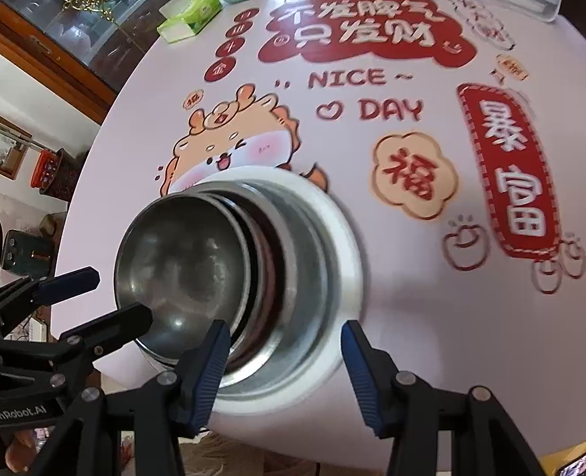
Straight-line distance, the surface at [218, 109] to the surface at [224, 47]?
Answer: 17.9cm
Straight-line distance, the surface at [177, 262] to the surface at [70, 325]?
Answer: 34.3cm
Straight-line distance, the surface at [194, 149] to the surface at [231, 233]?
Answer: 21.3cm
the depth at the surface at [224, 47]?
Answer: 38.1cm
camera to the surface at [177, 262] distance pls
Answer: 16.1cm
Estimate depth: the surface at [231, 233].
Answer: 15.3cm
